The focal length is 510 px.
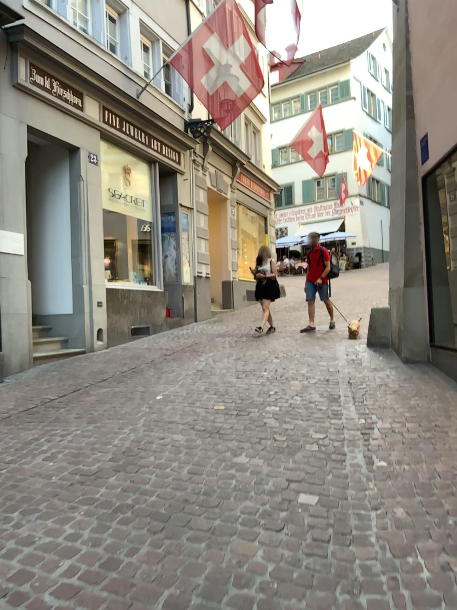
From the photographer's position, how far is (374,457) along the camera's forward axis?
3.11 m

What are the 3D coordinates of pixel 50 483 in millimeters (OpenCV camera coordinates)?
(-990, 1033, 2848)

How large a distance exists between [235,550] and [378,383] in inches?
113

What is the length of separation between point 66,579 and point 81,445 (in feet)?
4.89

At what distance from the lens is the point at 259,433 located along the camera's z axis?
141 inches

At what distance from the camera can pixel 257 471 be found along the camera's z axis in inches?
117

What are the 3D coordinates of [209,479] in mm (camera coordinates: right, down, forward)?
(-102, 1016, 2877)

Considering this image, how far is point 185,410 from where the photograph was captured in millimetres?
4133

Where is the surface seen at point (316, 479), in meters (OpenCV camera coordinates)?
(0.50, 1.01, 2.87)

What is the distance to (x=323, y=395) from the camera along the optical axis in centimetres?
444

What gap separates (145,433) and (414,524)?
1908 millimetres

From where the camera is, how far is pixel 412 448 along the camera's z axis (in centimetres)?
322

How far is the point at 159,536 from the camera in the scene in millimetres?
2291

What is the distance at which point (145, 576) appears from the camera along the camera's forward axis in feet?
6.57

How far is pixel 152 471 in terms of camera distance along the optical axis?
2977mm
